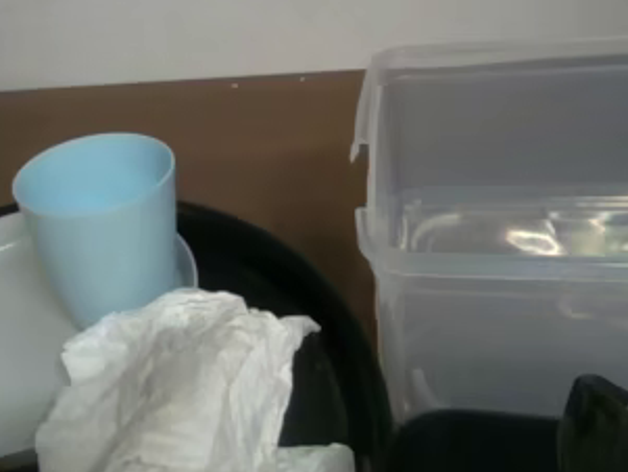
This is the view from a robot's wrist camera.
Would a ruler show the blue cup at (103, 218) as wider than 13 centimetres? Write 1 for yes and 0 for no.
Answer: 0
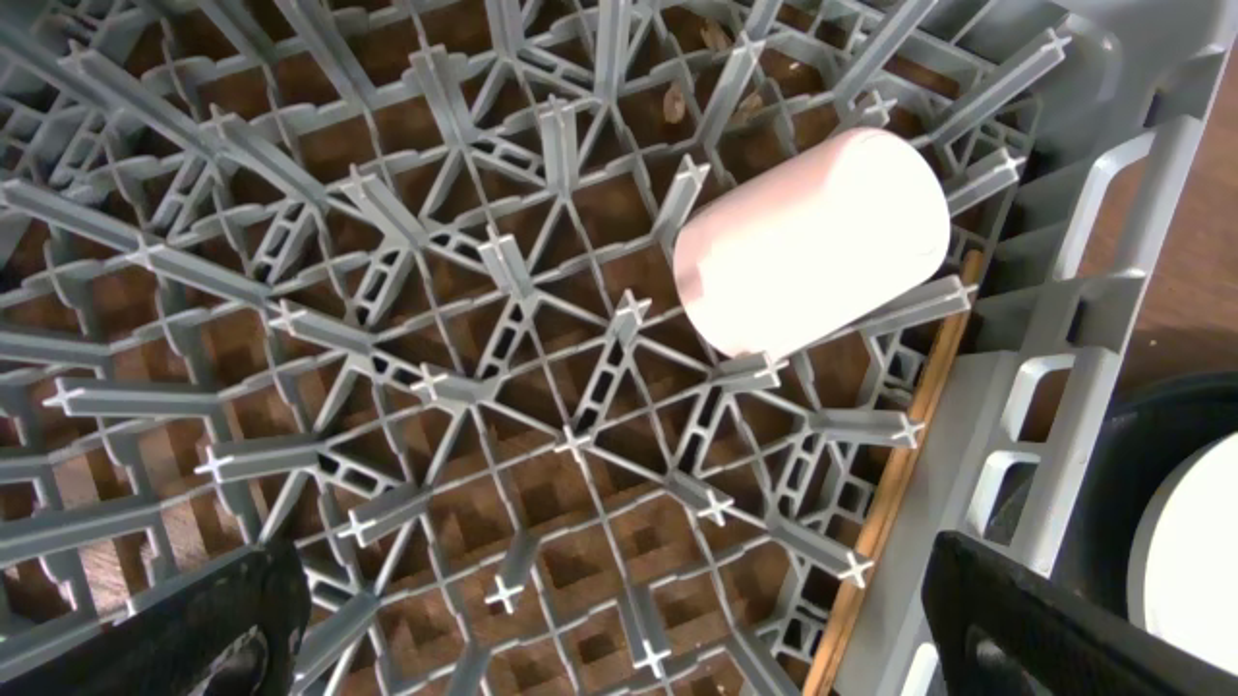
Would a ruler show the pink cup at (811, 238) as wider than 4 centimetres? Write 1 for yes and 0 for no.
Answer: 1
